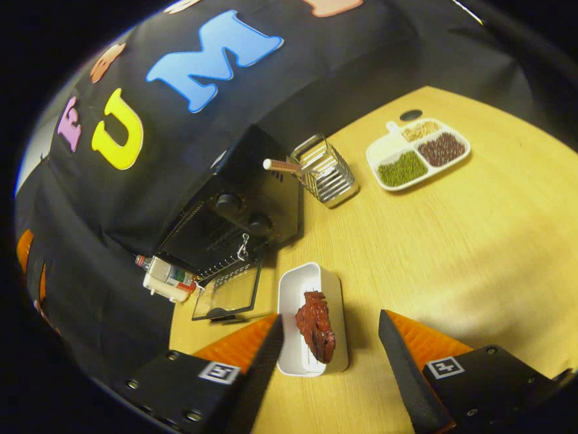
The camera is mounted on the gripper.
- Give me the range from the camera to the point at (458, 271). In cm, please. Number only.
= 15.1
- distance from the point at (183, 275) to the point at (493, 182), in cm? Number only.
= 75.8
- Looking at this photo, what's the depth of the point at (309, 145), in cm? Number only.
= 37.3
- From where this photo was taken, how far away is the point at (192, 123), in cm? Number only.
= 53.3
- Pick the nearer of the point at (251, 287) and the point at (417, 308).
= point at (417, 308)
